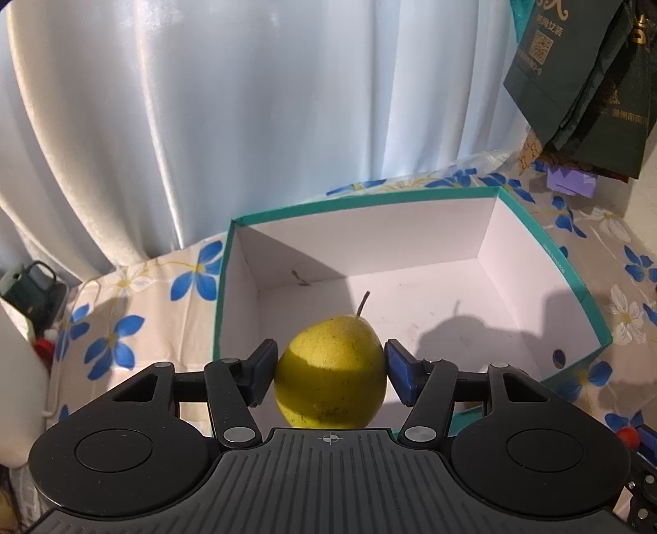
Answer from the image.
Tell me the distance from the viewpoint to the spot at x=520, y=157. 39.2 cm
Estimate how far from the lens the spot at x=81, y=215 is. 30.6 cm
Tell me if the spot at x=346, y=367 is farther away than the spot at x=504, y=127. no
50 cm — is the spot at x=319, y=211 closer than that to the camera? yes
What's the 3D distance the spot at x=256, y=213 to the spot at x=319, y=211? 5.9 cm
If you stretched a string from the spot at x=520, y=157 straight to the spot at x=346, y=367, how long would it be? 45.7 cm
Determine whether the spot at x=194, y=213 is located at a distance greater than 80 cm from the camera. no
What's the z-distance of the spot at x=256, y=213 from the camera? 27.5 cm
